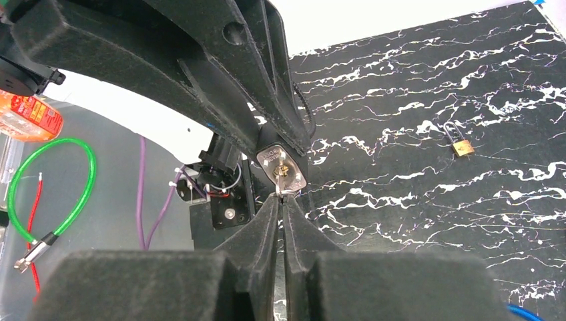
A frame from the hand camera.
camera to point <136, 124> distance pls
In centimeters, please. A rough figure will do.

37cm

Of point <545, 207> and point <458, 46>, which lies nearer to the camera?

point <545, 207>

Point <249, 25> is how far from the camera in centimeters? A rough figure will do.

14cm

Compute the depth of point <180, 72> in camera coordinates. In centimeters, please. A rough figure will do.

12cm

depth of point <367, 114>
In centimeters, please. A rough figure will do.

59cm

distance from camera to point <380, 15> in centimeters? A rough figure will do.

66cm

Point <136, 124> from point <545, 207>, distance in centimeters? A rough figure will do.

65cm

